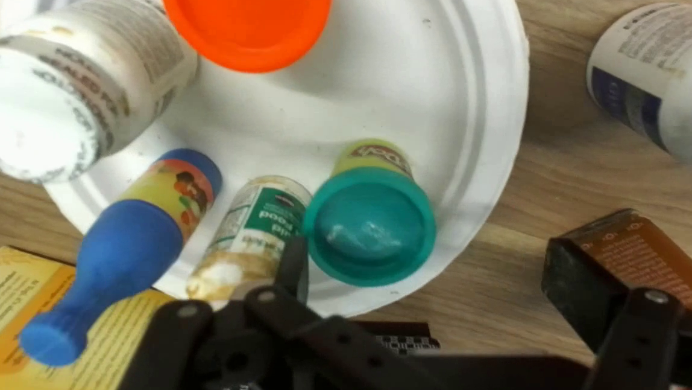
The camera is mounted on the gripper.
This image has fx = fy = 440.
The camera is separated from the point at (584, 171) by 21.1 cm.
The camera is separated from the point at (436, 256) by 21.2 cm.
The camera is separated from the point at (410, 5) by 17.5 cm.
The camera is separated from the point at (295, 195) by 20.8 cm.
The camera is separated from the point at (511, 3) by 15.8 cm.
